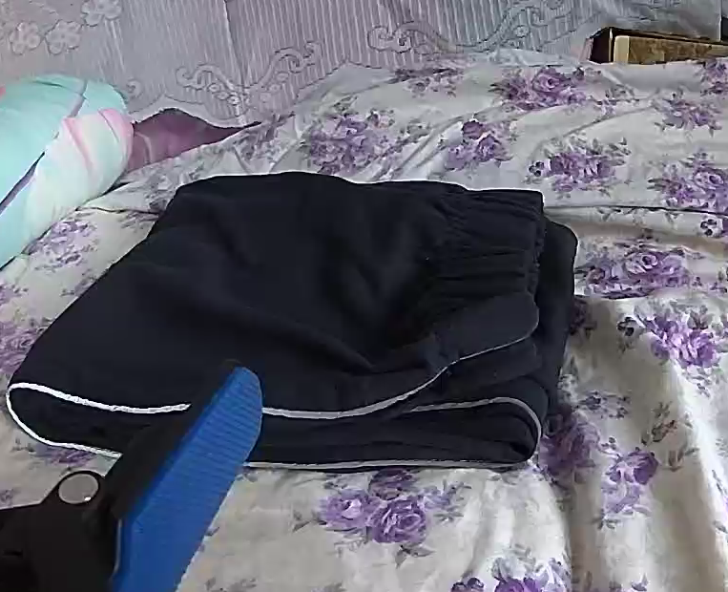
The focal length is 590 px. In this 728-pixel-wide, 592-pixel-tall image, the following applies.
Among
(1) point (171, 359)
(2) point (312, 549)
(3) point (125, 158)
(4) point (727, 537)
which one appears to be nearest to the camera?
(4) point (727, 537)

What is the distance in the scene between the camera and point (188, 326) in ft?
0.943

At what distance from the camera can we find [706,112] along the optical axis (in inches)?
14.13

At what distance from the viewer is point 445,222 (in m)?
0.296

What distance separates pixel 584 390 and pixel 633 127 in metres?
0.216

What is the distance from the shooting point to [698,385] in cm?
22.6

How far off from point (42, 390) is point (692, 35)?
0.523 meters

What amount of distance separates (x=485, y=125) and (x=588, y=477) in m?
0.272

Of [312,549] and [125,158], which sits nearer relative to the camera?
[312,549]

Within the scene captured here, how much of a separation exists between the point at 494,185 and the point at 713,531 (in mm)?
261

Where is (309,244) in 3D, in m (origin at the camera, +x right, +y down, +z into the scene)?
(-0.031, -0.028, 0.327)

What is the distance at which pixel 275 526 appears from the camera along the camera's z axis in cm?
21.1

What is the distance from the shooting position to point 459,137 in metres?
0.398

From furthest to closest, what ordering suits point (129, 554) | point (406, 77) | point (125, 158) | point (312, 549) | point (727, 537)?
point (125, 158)
point (406, 77)
point (312, 549)
point (727, 537)
point (129, 554)

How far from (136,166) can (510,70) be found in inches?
16.05

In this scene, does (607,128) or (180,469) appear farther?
(607,128)

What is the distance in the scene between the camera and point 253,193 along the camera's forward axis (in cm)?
38.1

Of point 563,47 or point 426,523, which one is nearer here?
point 426,523

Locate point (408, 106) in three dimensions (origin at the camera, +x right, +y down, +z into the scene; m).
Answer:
(0.032, -0.142, 0.424)

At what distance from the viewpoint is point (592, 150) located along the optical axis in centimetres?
36.1

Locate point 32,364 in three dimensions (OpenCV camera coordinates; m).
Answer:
(-0.171, 0.041, 0.263)

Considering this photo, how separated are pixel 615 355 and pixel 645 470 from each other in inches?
2.82

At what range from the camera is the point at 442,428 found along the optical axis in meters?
0.227
